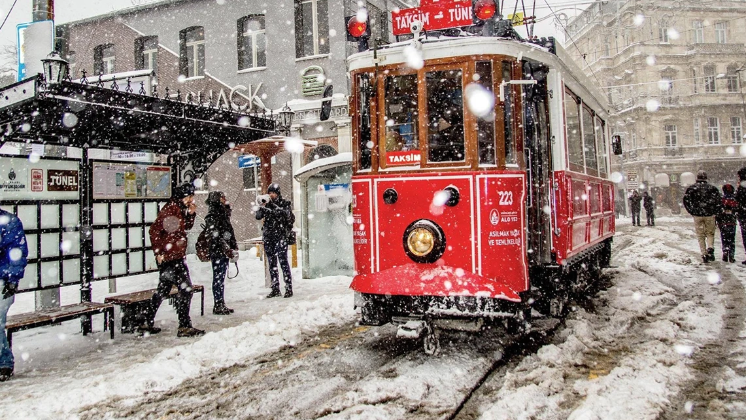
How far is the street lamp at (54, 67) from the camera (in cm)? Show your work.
Opposite edges: (54, 51), (54, 84)
Real size ≈ 35.4 cm
Apparent size = 84 − 51 = 33 px
Focal length ≈ 580 px
Depth = focal length × real size ÷ apparent size = 580 × 35.4 ÷ 33 = 622.2 cm
